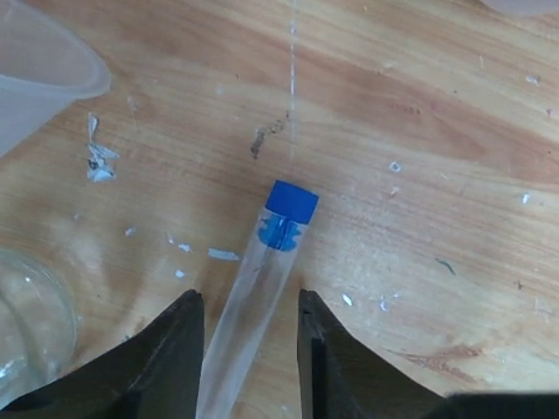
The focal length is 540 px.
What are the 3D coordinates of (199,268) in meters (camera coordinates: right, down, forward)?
(-0.023, 0.017, 0.150)

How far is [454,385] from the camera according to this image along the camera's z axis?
0.527 ft

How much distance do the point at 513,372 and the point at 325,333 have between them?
3.38 inches

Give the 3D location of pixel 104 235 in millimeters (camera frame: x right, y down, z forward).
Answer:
(-48, 7, 147)

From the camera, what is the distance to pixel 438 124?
15.1 cm

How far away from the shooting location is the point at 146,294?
150mm

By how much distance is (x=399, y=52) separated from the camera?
148 millimetres

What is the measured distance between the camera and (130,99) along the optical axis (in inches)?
5.67

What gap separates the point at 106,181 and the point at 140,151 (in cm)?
1.2

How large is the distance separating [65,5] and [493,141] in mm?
121

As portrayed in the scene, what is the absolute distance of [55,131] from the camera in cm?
14.4

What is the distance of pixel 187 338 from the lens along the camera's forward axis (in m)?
0.113

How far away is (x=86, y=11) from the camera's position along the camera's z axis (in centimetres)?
14.1

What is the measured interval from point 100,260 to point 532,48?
0.133 meters

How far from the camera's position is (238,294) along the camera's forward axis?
5.98 inches

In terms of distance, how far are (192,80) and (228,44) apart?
1.4 centimetres

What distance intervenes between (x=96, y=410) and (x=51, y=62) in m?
0.104

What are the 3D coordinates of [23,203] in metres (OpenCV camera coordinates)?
(-0.070, -0.001, 0.145)
